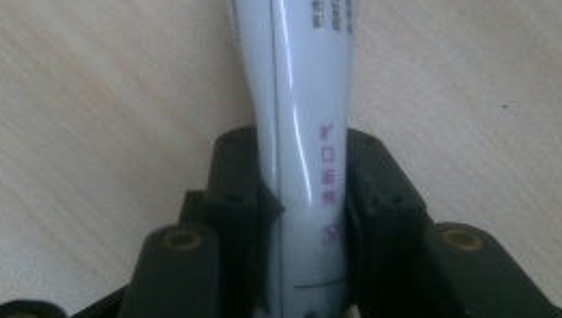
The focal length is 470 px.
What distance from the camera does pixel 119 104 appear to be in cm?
10.6

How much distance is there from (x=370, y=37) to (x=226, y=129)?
41 mm

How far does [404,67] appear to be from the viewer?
4.47 inches

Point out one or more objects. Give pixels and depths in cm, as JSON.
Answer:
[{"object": "white tube", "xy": [301, 37], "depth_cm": 7.7}]

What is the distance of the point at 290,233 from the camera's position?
0.08 meters

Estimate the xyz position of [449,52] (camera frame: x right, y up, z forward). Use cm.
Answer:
(4.1, 2.6, 11.5)

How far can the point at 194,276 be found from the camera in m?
0.06

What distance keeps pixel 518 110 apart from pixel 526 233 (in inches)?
1.20

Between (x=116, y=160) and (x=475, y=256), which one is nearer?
(x=475, y=256)

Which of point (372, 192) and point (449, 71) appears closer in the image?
point (372, 192)

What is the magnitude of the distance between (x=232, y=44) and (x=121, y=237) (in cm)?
5.3

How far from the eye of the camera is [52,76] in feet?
0.34

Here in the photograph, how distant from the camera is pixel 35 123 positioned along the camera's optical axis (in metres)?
0.10

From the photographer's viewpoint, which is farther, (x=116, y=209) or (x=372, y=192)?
(x=116, y=209)

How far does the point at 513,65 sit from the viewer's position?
117 mm

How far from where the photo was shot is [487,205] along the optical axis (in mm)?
119

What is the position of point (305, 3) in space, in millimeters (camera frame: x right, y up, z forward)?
(4, 26, 76)

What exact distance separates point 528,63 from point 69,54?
0.11 metres
